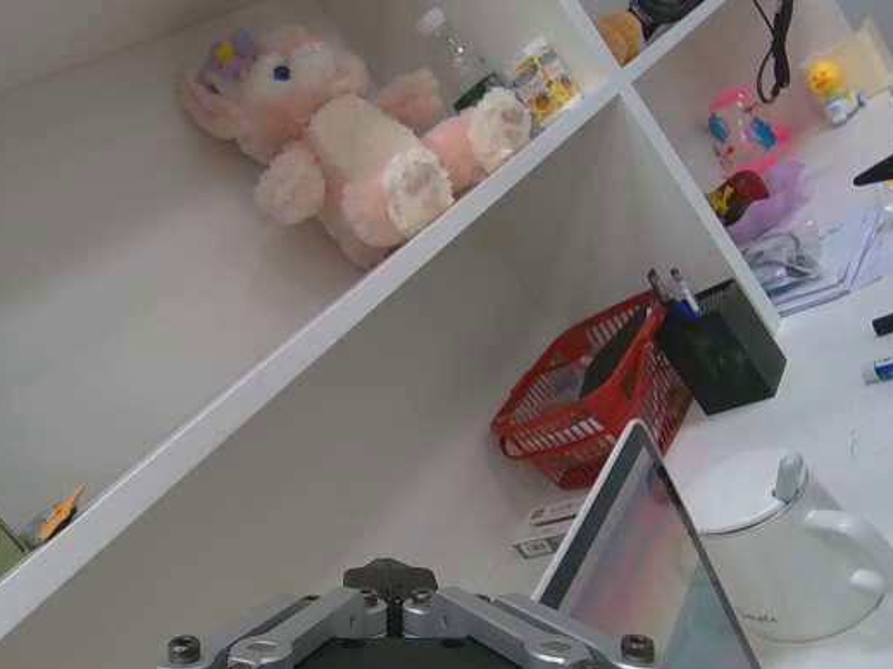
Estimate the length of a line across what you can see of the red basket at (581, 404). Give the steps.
Physical size: about 20.4 cm
Edges: (500, 443), (670, 363)
Size in pixels = sqrt((670 - 500)^2 + (443 - 363)^2) = 188 px
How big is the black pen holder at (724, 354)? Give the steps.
Physical size: about 10.3 cm
Edges: (700, 317), (755, 400)
Size in pixels = sqrt((755 - 700)^2 + (400 - 317)^2) = 100 px
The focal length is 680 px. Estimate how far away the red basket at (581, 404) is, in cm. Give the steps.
Depth = focal length * physical size / size in pixels = 680 * 20.4 / 188 = 73.8 cm
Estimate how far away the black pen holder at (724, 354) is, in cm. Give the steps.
Depth = focal length * physical size / size in pixels = 680 * 10.3 / 100 = 70.0 cm
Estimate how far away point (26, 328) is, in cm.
54.9
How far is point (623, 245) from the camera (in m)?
0.809
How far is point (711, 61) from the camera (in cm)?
147.3
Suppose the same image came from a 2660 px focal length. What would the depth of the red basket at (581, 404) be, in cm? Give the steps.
Depth = focal length * physical size / size in pixels = 2660 * 20.4 / 188 = 288.6 cm
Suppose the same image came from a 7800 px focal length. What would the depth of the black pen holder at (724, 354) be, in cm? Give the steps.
Depth = focal length * physical size / size in pixels = 7800 * 10.3 / 100 = 803.4 cm
